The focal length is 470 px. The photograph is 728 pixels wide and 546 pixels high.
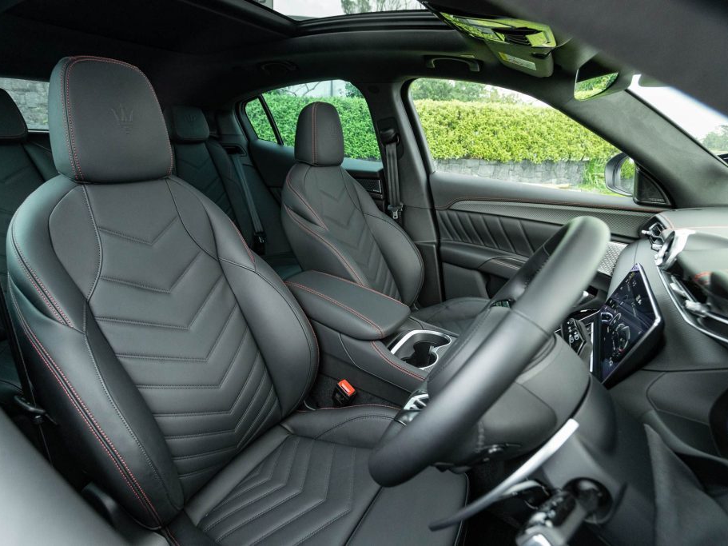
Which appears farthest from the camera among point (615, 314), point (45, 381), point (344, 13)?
point (344, 13)

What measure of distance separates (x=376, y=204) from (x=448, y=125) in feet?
2.05

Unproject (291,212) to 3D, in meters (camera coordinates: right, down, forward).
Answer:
(-0.35, -0.29, 2.20)

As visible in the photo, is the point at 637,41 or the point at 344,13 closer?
the point at 637,41

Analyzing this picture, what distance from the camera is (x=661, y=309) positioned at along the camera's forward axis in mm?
1230

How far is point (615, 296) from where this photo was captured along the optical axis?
1.48 meters

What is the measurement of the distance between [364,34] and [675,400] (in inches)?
84.4

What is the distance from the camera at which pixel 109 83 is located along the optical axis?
1.19m

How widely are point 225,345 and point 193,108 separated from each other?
2.63m

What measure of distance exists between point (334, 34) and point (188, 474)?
226 centimetres

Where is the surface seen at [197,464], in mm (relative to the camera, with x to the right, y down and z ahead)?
(-426, 489, 1183)

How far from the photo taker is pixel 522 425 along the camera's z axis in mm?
789

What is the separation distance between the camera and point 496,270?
2.46 metres

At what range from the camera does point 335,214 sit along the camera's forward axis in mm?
2278

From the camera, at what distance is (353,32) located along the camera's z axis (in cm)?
244

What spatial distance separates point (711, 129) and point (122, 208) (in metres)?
1.69

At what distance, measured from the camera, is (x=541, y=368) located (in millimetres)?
828

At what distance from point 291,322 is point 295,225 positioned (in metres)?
0.84

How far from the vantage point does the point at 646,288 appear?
4.35ft

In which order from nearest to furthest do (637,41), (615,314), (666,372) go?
(637,41) → (666,372) → (615,314)

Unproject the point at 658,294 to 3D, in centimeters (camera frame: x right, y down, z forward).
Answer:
(79, 6, 128)

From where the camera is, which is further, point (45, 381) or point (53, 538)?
point (45, 381)

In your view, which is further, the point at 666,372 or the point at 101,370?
the point at 666,372
